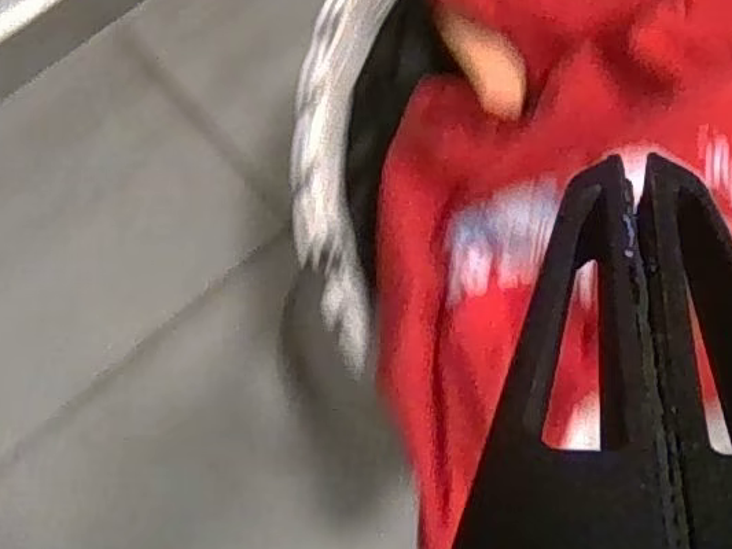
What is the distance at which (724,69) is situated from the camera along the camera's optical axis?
39.9 centimetres

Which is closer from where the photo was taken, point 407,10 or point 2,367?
point 407,10

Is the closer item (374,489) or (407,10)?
(407,10)

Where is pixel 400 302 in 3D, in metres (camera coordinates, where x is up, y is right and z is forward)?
(-0.013, 0.019, 0.452)

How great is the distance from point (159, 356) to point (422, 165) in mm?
378

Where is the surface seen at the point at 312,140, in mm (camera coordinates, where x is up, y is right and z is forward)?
(72, -26, 490)

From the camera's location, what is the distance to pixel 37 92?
2.629ft

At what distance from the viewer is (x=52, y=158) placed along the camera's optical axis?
0.798 metres

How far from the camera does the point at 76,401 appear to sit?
775 mm

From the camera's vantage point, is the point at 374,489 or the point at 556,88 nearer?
the point at 556,88

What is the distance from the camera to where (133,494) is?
0.767 m

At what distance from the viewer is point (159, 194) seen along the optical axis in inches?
31.09

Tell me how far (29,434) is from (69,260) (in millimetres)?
138

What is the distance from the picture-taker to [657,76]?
1.362ft

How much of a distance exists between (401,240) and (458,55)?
10.8cm

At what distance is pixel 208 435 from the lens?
2.517 feet

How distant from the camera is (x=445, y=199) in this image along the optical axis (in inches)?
18.20

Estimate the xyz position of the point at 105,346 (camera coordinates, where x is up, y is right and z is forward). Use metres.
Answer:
(-0.055, -0.200, 0.778)

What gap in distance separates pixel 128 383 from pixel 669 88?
0.520m

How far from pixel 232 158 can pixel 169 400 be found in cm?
20.4

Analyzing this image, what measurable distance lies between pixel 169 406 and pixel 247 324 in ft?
0.286
